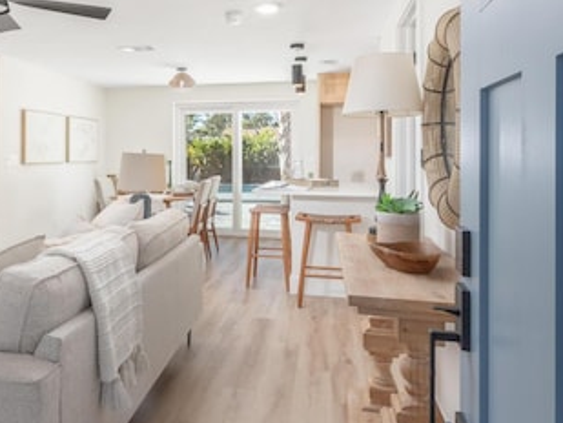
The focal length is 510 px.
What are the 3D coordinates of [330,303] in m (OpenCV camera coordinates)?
(0.36, 0.72, 4.43)

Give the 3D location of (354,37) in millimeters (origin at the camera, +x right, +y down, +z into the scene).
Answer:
(600, -1493, 4365)

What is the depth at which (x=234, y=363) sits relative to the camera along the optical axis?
3138 millimetres

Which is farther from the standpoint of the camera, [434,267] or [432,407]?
[434,267]

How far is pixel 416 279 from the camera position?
1713 mm

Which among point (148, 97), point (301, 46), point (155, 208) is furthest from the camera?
point (148, 97)

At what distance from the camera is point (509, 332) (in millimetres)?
779

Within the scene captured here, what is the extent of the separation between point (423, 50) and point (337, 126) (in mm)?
4416

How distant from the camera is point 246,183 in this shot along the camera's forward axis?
7.39 m

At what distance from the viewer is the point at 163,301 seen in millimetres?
2547

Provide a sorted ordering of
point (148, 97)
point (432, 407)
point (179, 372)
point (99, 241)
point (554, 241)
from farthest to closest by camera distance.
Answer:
point (148, 97) > point (179, 372) > point (99, 241) > point (432, 407) > point (554, 241)

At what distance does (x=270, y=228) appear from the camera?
7.44 m

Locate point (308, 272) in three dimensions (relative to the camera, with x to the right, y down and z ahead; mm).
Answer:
(192, 494, 4552)

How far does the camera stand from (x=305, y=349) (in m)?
3.42

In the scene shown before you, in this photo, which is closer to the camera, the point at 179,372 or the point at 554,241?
the point at 554,241

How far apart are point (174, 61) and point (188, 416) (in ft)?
12.5

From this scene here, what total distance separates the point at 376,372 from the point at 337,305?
1.67 meters

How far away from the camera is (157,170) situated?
196 inches

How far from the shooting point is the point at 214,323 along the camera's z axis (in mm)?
3774

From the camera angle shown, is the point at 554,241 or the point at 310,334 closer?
the point at 554,241

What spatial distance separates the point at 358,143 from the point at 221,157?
195 cm

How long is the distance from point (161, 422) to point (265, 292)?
2244 mm

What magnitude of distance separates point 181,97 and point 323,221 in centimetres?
404
